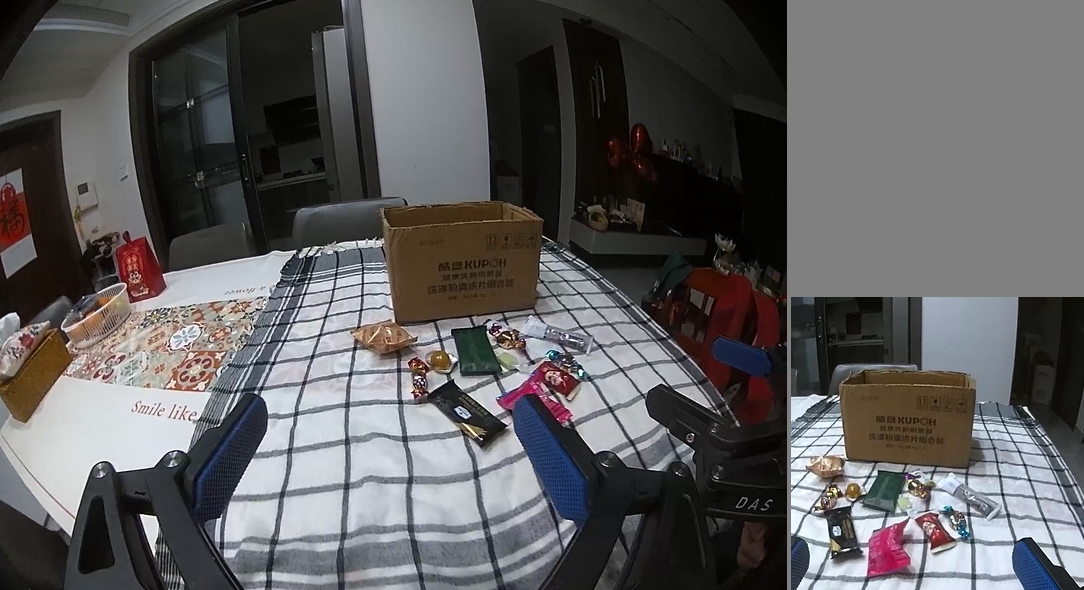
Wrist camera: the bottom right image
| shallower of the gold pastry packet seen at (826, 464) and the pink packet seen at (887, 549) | The pink packet |
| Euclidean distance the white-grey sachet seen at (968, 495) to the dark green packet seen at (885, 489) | 129 mm |
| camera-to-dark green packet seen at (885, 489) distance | 390 mm |
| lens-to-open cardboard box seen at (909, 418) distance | 417 mm |
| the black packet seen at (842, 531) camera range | 312 mm |
